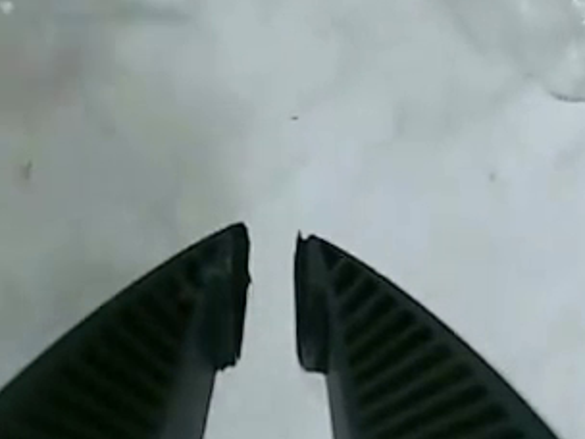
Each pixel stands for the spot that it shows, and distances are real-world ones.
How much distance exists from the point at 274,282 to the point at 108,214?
33 millimetres

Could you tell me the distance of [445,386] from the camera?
0.343ft

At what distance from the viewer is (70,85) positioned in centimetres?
15.2

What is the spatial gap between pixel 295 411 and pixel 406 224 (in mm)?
41

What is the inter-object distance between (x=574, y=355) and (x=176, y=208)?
83mm

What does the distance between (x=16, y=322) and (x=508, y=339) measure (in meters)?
0.092

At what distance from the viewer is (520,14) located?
164mm

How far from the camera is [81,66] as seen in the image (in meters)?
0.152

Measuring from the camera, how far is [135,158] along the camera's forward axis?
15.6 cm

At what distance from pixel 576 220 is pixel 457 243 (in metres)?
0.025

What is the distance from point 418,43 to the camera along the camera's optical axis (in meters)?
0.161

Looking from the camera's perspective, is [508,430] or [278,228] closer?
[508,430]

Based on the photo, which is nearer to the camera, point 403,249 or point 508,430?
point 508,430

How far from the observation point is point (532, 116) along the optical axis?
0.166m

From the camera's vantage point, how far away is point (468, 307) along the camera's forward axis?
168 mm

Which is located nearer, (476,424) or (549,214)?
(476,424)

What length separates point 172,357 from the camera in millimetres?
110

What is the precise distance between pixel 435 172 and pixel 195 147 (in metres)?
0.046

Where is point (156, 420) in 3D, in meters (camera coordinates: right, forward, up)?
(-0.015, 0.099, -0.022)

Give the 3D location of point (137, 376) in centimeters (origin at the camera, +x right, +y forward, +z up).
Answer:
(-1.8, 10.6, -1.9)

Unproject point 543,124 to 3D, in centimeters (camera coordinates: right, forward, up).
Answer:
(4.9, 16.7, 1.9)
